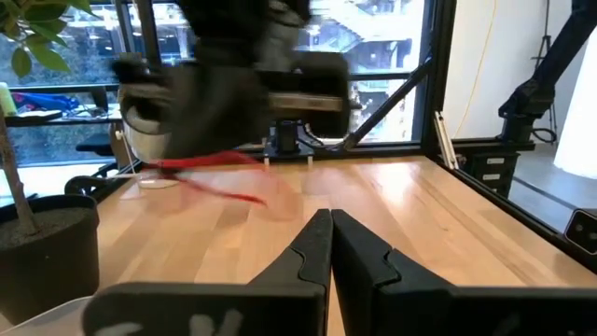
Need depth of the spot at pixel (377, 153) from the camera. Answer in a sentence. The camera is separated from the spot at pixel (377, 153) by 773 millimeters.
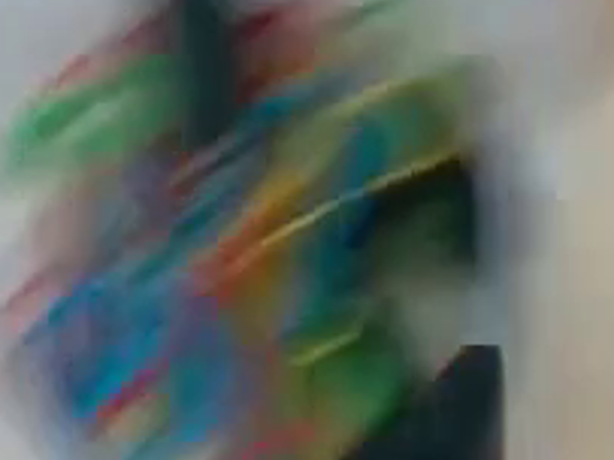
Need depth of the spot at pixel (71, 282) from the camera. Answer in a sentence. The camera is separated from the spot at pixel (71, 282) by 274 millimeters.
